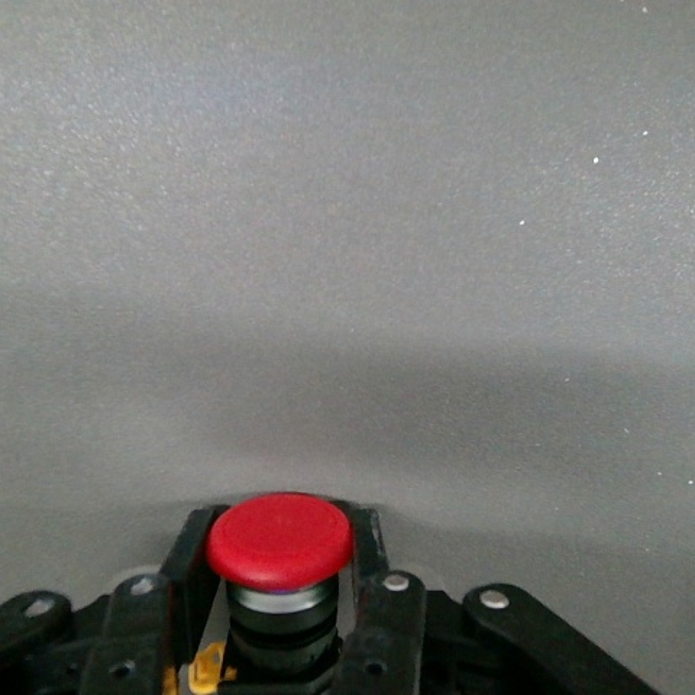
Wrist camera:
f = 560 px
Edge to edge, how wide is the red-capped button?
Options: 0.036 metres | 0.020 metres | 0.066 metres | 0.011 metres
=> 0.036 metres
